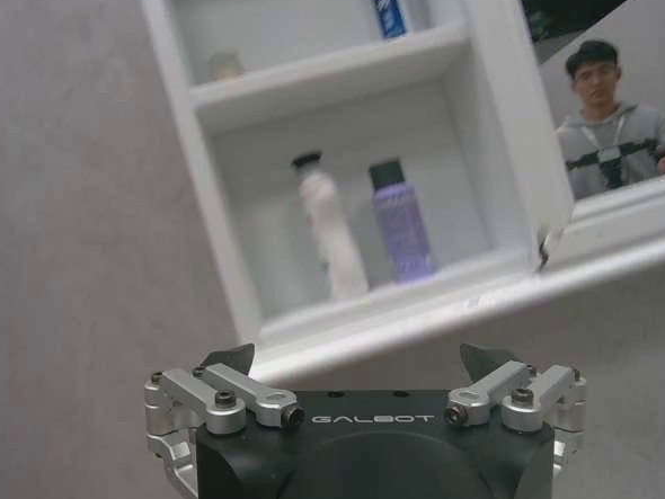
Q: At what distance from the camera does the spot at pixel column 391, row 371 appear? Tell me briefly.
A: Maybe 43.2cm.
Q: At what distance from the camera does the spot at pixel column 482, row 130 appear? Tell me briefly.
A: Maybe 38.3cm.
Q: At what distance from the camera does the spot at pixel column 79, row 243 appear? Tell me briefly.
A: Maybe 38.8cm.
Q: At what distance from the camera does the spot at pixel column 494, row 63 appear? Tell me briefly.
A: Maybe 34.4cm.
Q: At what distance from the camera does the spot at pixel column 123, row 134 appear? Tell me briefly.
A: Maybe 38.7cm.
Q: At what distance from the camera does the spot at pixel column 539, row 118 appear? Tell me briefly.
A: Maybe 33.7cm.
